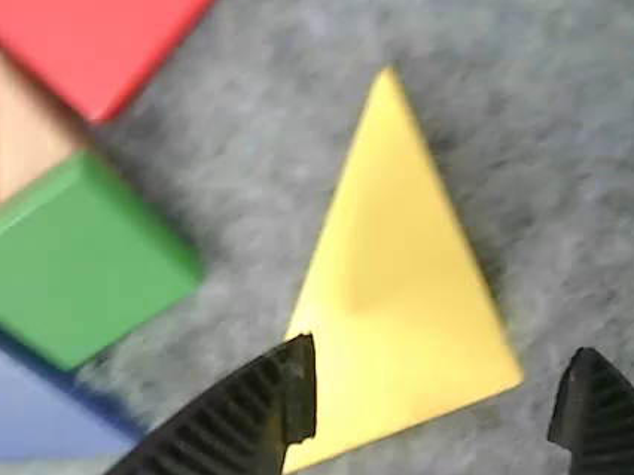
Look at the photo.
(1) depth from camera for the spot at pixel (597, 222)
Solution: Estimated at 13.8 centimetres.
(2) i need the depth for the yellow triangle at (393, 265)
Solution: The depth is 14.2 centimetres.
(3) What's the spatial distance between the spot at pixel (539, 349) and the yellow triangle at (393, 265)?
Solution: Estimated: 3.8 centimetres.
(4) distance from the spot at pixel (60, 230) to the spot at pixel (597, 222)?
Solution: Best guess: 10.7 centimetres.
